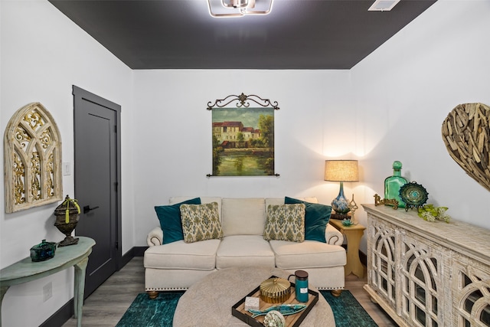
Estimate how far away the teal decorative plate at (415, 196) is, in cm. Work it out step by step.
Endpoints: (406, 183), (406, 211)
Real size ≈ 24.5 cm
Size in pixels = 211 - 183 = 28 px
Focal length ≈ 250 px
Distance from the camera = focal length × real size / size in pixels = 250 × 24.5 / 28 = 218.8 cm
